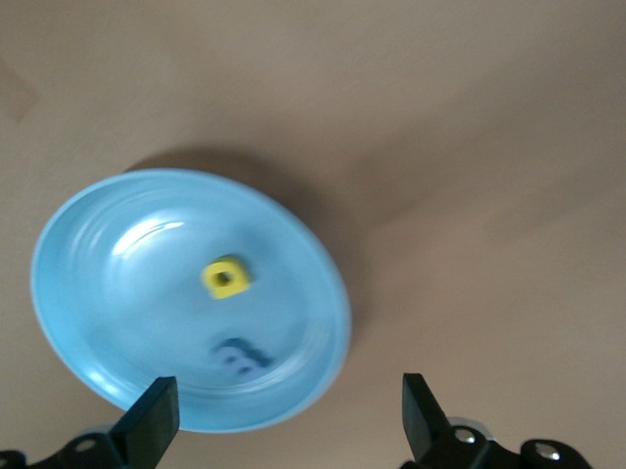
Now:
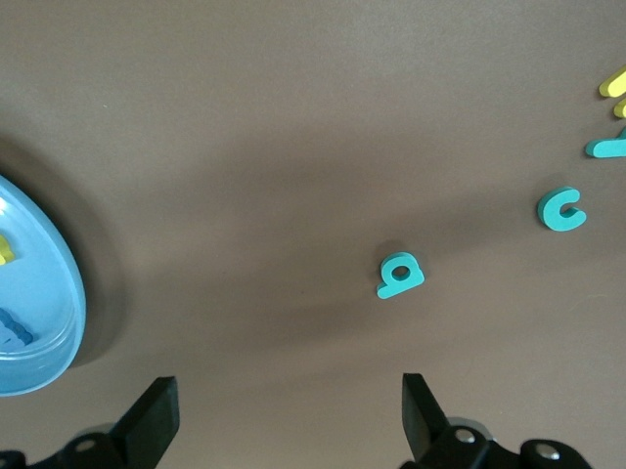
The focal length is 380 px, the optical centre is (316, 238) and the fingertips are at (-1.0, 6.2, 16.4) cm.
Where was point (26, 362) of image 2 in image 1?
[268, 389]
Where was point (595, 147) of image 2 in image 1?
out of view
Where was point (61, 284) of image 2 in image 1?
[298, 301]
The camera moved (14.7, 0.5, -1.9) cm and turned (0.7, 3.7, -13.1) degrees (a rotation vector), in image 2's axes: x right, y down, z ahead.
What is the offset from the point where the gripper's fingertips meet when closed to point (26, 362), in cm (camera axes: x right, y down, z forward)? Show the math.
Same point in image 1: (268, 389)
Lens distortion: small
With the camera's turn undone = (268, 389) rotated by (-0.7, -3.7, 13.1) degrees = (208, 378)
Disparity in x = 208 - 26 = 182 px
Pixels from centre = 208 - 316 = -108 px
Depth = (focal length · move right - pixels from centre · move ahead) / disparity = (380 · 14.7 - (-108) · (-1.9)) / 182 = (5586 - 205.2) / 182 = 5380.8 / 182 = 29.6 cm
Right of the camera ≈ -22.8 cm
Down from the camera ≈ 9.7 cm
From the fingertips = (right, down, depth) - fingertips = (-22.8, 9.7, 29.6) - (-1.0, 6.2, 16.4) = (-21.8, 3.5, 13.2) cm
Between the fingers? no
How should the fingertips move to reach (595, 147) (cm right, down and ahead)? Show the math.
Same point in image 1: out of view, so can't triangulate
Estimated depth ≈ 20.0 cm
Right of the camera ≈ 14.9 cm
Down from the camera ≈ -4.9 cm
From the fingertips = (right, down, depth) - fingertips = (14.9, -4.9, 20.0) - (-1.0, 6.2, 16.4) = (15.9, -11.1, 3.6) cm
Between the fingers? no
